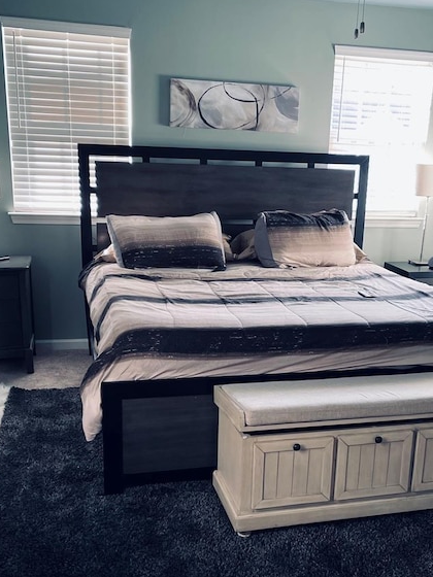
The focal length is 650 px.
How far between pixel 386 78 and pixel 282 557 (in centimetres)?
377

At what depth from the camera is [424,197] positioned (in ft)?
16.5

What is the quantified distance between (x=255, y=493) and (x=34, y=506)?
902 millimetres

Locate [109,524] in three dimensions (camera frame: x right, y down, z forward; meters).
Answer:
(-0.40, 0.90, 2.41)

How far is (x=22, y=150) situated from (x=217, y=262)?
1562 millimetres

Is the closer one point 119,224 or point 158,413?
point 158,413

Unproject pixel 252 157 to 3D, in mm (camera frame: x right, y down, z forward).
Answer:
(254, -916, 4642)

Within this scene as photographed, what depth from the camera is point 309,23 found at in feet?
15.2

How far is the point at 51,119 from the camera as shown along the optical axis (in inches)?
176

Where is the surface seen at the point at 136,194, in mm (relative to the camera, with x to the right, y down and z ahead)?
(-530, -624, 4446)

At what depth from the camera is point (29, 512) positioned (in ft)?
8.21

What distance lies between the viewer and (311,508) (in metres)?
2.37

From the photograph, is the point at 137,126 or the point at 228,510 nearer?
the point at 228,510

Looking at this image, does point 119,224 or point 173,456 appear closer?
point 173,456

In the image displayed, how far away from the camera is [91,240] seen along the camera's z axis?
4462mm

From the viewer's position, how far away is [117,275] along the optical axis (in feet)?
12.2

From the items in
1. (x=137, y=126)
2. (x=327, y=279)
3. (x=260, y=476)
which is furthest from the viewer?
(x=137, y=126)

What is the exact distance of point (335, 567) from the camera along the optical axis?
7.03 feet

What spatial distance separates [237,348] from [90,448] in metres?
0.97

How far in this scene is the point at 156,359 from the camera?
8.44 feet

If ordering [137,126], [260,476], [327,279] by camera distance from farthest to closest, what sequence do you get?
[137,126]
[327,279]
[260,476]

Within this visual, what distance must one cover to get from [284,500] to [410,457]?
0.53 metres

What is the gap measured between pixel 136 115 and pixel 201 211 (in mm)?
768
